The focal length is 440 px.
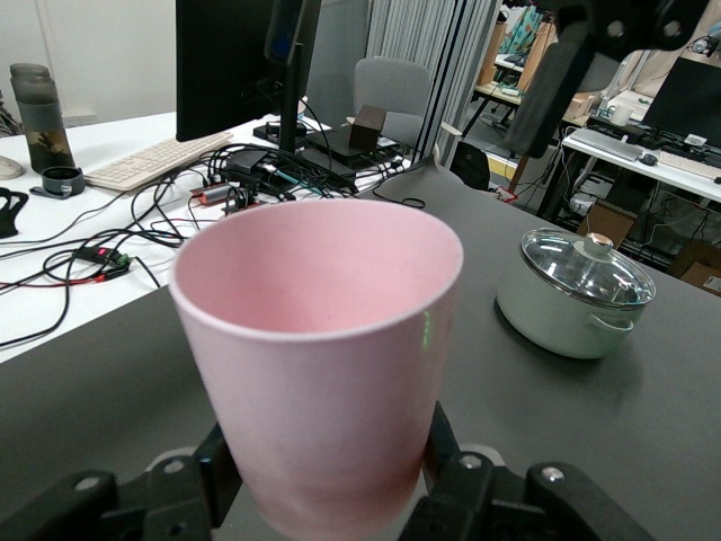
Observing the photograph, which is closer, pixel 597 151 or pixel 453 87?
pixel 453 87

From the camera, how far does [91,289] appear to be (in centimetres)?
70.0

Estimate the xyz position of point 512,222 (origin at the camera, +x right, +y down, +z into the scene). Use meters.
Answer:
(0.399, -0.142, 1.177)

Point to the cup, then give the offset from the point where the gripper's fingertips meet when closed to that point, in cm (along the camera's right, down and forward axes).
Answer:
[320, 337], offset (0.3, -5.2, -8.9)

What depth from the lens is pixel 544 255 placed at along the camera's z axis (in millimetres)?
758

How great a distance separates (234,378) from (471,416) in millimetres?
605

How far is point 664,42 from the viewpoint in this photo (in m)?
0.266

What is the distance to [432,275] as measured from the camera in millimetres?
118

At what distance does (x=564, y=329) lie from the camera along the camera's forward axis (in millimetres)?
725

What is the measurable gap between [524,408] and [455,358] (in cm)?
12.8

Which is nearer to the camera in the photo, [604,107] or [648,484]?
[648,484]

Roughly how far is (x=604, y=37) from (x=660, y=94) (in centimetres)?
234.9

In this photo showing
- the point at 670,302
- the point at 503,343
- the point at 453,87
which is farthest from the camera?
the point at 453,87

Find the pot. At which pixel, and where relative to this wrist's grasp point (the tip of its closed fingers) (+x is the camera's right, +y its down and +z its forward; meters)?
(575, 294), offset (0.346, -0.031, 0.527)

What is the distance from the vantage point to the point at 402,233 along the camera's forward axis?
0.128 metres

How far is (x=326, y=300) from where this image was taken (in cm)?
14.4

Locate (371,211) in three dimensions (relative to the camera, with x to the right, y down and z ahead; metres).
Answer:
(0.002, -0.019, 0.132)

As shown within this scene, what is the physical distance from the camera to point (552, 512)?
0.098 metres

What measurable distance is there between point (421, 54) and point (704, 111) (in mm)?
1372
